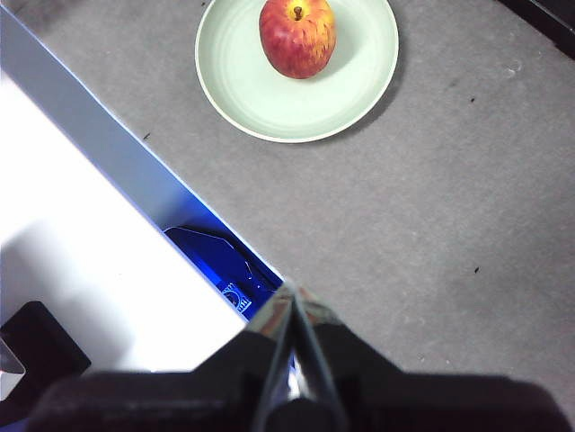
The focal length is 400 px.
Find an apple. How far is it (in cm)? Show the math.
Location: (296, 35)
Edges: (260, 39), (336, 39)
Size in the image = 336 − 260 = 76 px
Real size ≈ 6.9 cm
Distance from the camera = focal length × real size / size in the image = 400 × 6.9 / 76 = 36.3 cm
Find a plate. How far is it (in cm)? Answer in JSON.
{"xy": [269, 99], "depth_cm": 41.8}
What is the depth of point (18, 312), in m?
0.38
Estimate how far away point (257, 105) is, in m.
0.42
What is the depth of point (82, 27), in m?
0.45
